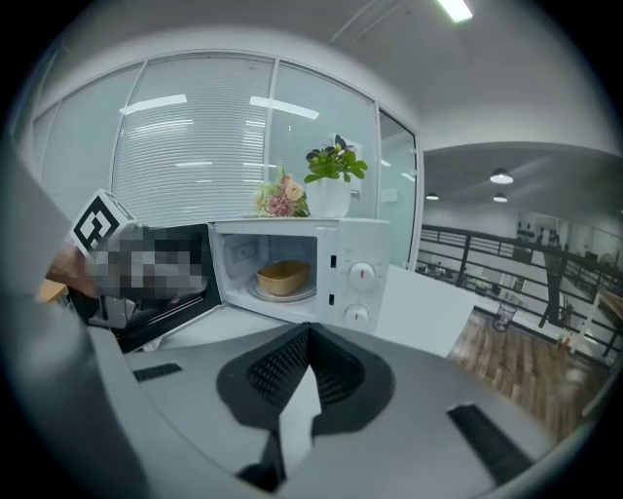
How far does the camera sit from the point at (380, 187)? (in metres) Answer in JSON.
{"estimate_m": 1.365}

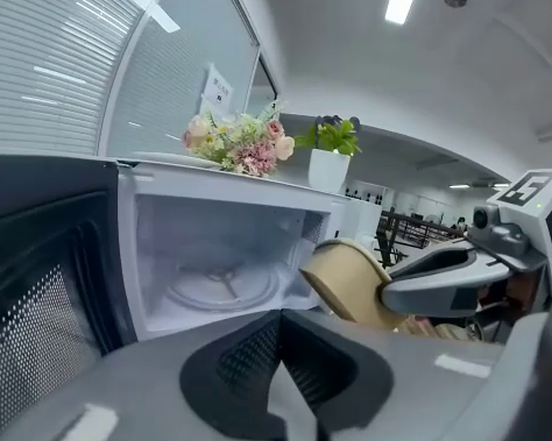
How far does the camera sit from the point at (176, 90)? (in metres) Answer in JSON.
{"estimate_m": 0.712}

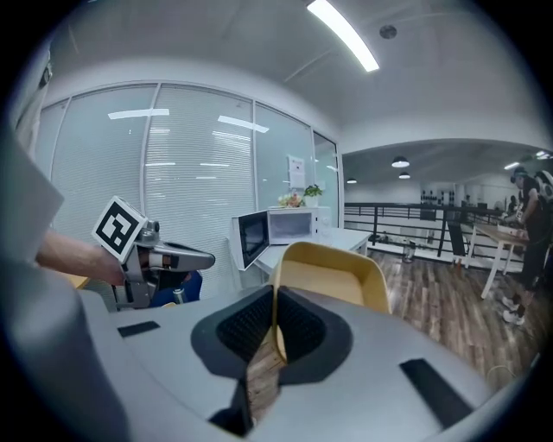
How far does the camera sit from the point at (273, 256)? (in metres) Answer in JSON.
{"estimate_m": 0.709}

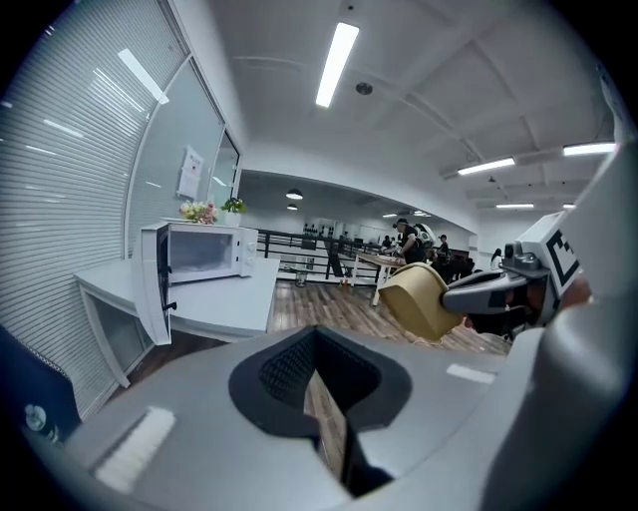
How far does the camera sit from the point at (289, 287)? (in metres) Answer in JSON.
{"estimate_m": 2.706}

